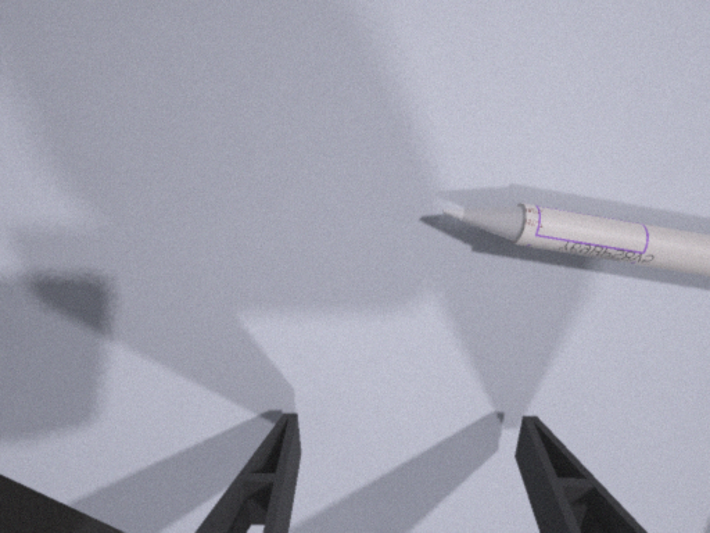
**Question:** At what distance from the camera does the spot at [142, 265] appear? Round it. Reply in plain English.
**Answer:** The depth is 4 inches.

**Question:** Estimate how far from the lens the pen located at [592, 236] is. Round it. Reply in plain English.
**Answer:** Roughly 4 inches.

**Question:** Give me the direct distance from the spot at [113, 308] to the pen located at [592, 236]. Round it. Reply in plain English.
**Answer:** 5 inches

